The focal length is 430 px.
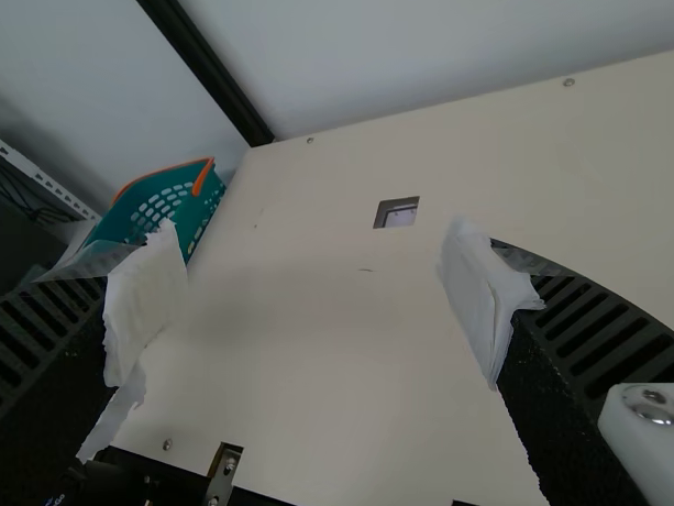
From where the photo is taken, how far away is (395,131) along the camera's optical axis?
71.3 cm

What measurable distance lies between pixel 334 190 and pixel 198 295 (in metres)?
0.28

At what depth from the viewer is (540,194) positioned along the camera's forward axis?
1.667 feet

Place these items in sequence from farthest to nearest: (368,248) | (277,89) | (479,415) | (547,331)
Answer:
1. (277,89)
2. (368,248)
3. (479,415)
4. (547,331)

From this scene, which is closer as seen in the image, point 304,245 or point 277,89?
point 304,245

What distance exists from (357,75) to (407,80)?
88 mm

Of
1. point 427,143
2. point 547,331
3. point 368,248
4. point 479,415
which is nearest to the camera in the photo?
point 547,331

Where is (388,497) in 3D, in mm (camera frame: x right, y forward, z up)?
(48, 397, -227)

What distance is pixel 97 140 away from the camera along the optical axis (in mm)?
1137

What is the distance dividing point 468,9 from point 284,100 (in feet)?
1.25

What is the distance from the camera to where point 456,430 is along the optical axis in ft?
1.32

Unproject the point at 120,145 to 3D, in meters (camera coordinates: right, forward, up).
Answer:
(-0.571, 1.130, 0.283)

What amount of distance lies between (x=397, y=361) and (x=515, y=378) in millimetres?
400

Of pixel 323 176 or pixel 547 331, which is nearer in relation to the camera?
pixel 547 331

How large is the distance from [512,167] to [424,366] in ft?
0.93

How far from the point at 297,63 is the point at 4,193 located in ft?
3.29

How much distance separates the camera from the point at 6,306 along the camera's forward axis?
0.258ft

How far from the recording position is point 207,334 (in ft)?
2.12

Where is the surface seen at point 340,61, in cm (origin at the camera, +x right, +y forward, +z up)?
(0.6, 73.8, 33.0)

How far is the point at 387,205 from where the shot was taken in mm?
622

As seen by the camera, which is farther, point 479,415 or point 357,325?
point 357,325

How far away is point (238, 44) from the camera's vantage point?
0.77 m

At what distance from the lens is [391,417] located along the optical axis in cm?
44.0
